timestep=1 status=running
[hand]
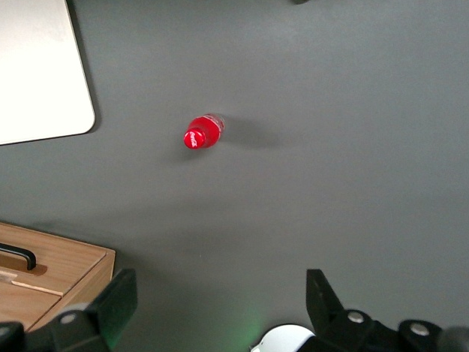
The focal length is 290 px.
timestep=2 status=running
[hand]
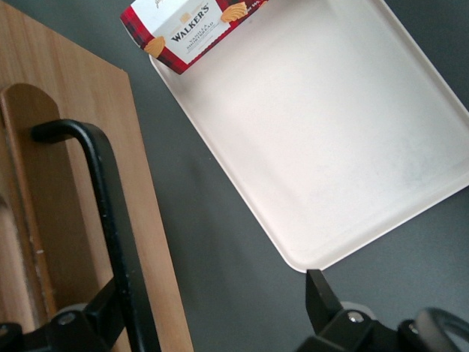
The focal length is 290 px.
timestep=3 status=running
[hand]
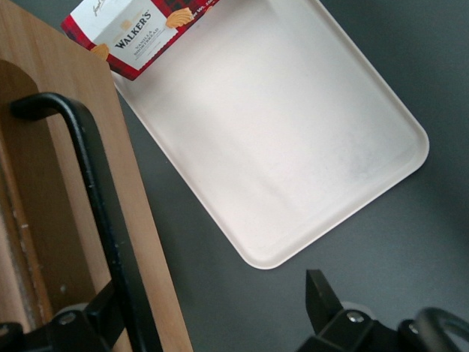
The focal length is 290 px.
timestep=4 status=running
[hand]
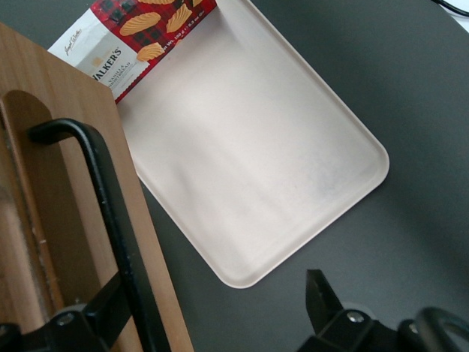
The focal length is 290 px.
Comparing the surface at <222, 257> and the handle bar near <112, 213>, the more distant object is the surface at <222, 257>.
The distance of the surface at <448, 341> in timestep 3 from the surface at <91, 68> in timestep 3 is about 243 mm.
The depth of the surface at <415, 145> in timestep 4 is 356 mm.
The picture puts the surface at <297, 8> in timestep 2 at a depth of 358 mm.
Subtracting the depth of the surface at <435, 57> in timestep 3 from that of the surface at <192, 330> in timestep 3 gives 76 mm.
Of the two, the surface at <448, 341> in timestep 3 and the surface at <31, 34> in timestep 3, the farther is the surface at <31, 34> in timestep 3.
